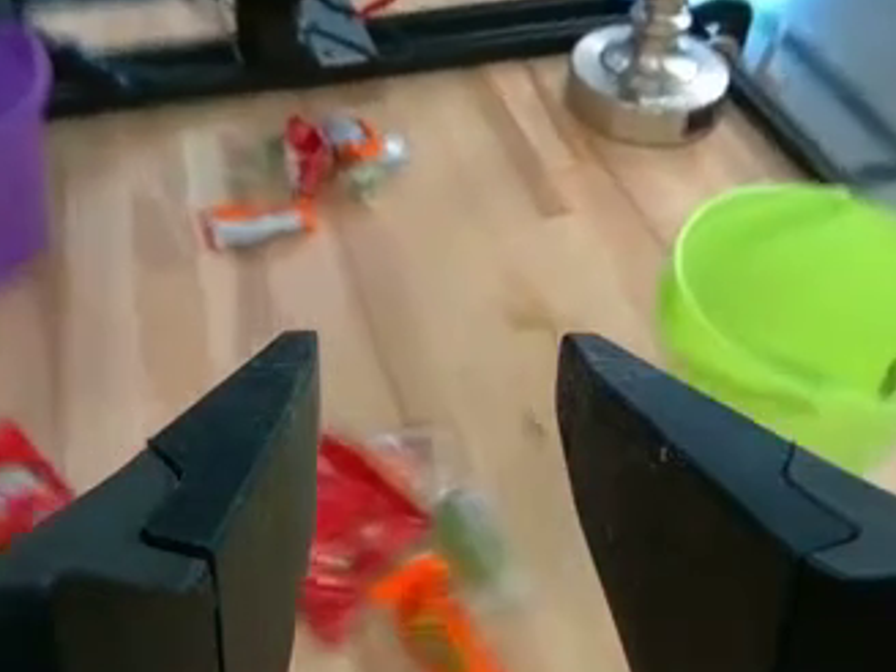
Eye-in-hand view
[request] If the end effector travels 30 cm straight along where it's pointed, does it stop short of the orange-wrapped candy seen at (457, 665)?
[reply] no
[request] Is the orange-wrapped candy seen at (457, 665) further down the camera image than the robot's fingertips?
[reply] yes
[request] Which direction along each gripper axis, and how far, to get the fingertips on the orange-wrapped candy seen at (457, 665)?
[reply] right: 2.4 cm, down: 25.9 cm, forward: 20.1 cm
